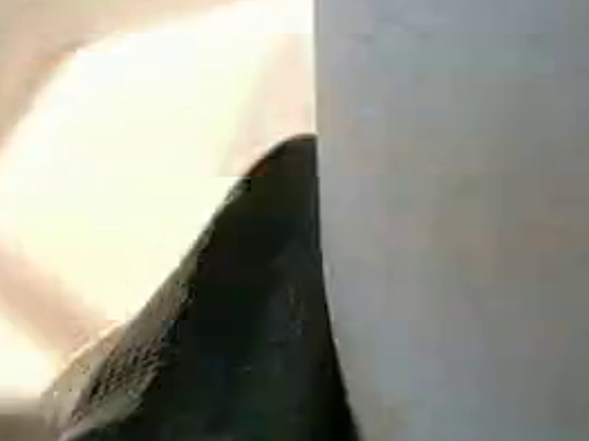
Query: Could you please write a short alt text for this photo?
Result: A blurry close-up of a dark, pointed shape beside a smooth grey surface, with a very bright area behind.
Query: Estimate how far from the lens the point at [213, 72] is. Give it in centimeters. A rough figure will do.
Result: 25 centimetres.
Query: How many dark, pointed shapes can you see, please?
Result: Just one.
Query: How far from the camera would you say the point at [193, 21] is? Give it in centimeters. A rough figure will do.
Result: 28 centimetres.
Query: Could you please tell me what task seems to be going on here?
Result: Unclear; the view is too close and blurry.
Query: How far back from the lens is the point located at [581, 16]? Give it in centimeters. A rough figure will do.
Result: 5 centimetres.
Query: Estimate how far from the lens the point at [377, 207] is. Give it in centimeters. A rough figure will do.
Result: 6 centimetres.
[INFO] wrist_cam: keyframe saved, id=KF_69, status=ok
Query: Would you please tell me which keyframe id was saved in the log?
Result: The saved keyframe id is KF_69.
